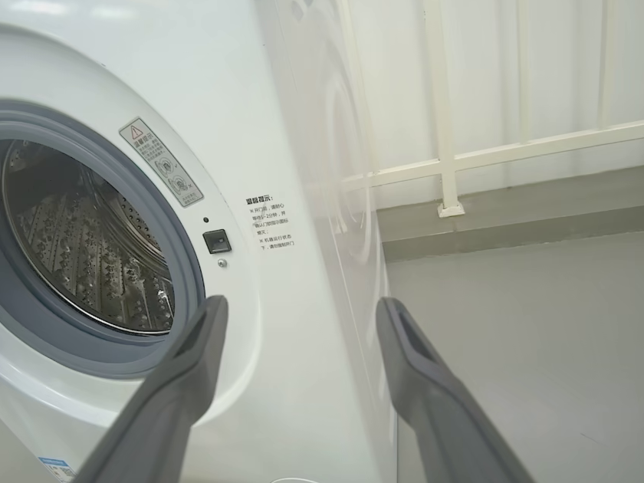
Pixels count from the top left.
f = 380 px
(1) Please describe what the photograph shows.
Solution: The photograph shows two grey gripper fingers in front of a white front-loading washing machine with its drum exposed, beside a grey floor and a pale railing.
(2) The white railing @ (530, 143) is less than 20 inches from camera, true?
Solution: No.
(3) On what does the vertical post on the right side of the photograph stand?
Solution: The vertical post stands on a low grey ledge.
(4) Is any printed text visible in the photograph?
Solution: Yes, printed characters are visible in the photograph.
